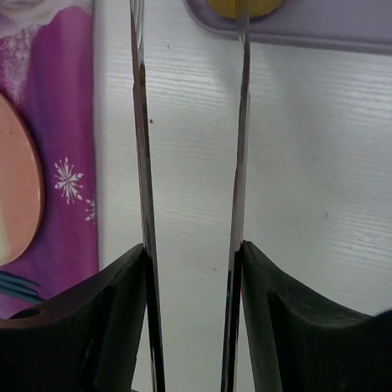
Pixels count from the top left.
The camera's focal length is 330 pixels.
With the gripper as reference, the lilac tray seen at (x=356, y=29) sits to the right.
